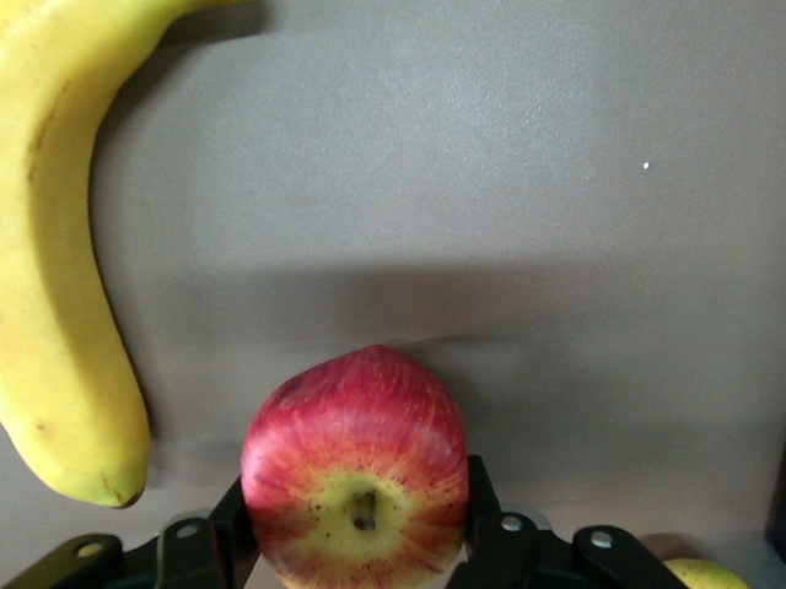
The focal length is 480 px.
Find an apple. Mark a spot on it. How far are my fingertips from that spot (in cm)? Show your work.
Where the fingertips would meet: pixel (366, 479), depth ≈ 16.4 cm
Apple: pixel (356, 479), depth ≈ 12.1 cm
Forward = object depth - fingertip depth = 12.1 - 16.4 = -4.3 cm
Right of the fingertips ≈ 0.0 cm
Down from the fingertips ≈ -1.6 cm
Straight-line distance = √(forward² + right² + down²) = √((-4.3)² + 0.0² + (-1.6)²) = 4.6 cm
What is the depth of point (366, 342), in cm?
17.4
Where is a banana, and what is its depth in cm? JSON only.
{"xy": [71, 405], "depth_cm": 15.3}
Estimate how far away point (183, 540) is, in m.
0.108
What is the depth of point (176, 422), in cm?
18.4
